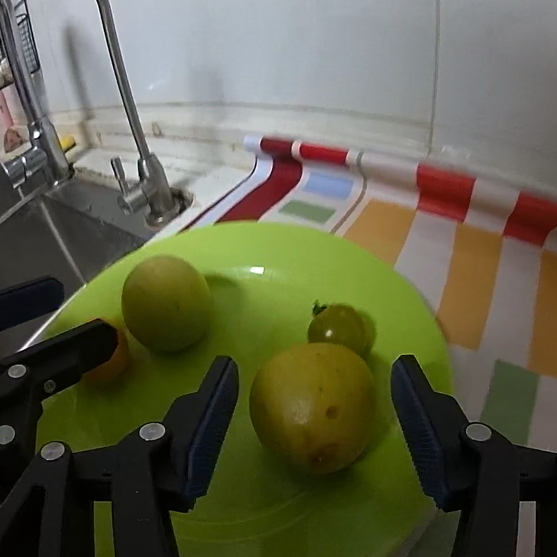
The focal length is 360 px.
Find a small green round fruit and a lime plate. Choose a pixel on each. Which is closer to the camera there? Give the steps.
Small green round fruit: at (336, 324), depth ≈ 15.6 cm
Lime plate: at (272, 541), depth ≈ 10.2 cm
Depths: 10.2 < 15.6
Answer: lime plate
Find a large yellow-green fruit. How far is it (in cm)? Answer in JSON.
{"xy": [310, 400], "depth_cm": 10.5}
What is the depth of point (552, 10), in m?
0.136
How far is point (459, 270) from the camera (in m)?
0.214
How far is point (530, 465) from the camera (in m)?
0.063
